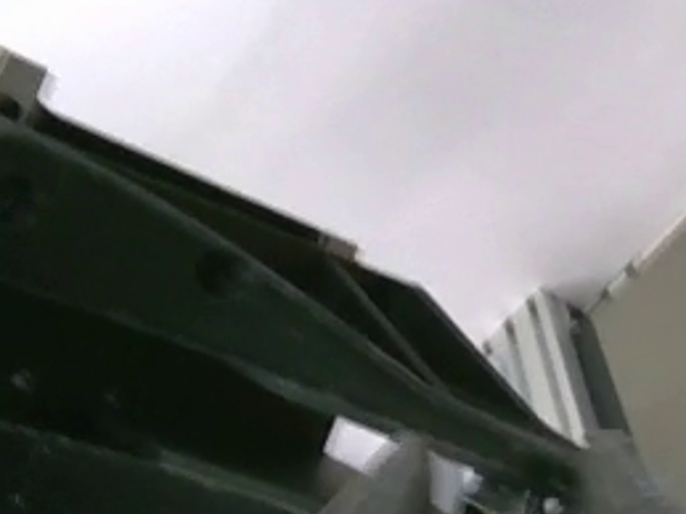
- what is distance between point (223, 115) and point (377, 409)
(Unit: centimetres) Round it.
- Approximately 61 centimetres.
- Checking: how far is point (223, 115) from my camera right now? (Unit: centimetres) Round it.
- Approximately 77 centimetres.
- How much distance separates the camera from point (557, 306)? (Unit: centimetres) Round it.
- Approximately 85 centimetres.
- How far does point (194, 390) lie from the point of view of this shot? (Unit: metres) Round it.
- Approximately 0.19 metres.
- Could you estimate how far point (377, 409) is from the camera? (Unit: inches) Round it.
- Approximately 7 inches.
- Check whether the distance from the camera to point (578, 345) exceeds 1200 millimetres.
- No.
